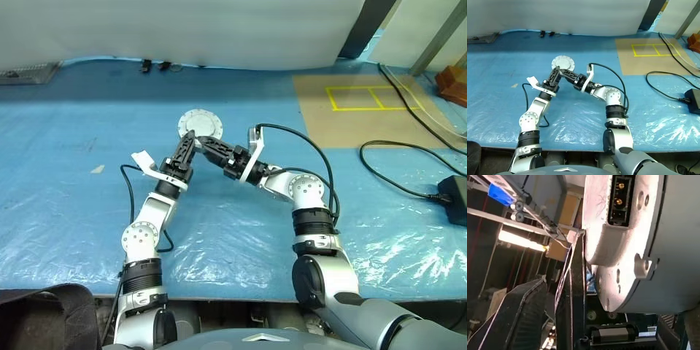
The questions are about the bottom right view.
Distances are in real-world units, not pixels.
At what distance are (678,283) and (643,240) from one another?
0.060ft

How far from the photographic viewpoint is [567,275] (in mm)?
118

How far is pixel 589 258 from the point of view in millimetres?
96

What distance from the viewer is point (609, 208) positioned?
0.245 ft

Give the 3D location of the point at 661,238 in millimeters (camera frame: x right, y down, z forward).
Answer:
(21, -6, 64)

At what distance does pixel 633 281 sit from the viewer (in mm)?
71

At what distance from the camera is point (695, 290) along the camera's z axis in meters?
0.075

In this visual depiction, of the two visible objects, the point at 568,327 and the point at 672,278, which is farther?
the point at 568,327

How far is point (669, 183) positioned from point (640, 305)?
0.129 feet

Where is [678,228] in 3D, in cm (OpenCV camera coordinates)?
(2.4, -0.9, 6.3)

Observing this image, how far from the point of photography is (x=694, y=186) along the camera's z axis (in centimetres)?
6.1

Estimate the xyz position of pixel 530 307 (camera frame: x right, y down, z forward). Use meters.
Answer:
(-0.017, 0.014, 0.077)

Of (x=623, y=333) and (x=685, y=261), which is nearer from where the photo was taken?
(x=685, y=261)

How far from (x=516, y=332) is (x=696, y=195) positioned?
2.34 inches

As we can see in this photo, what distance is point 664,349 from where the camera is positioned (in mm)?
123

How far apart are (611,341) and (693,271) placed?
72 mm

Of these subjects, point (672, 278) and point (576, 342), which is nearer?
point (672, 278)

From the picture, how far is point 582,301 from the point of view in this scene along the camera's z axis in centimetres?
11.7

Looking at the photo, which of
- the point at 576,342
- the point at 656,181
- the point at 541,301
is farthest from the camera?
the point at 576,342

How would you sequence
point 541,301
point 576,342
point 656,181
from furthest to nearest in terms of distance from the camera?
point 576,342 → point 541,301 → point 656,181

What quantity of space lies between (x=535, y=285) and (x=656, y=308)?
0.043 metres

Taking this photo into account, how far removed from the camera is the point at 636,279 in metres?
0.070
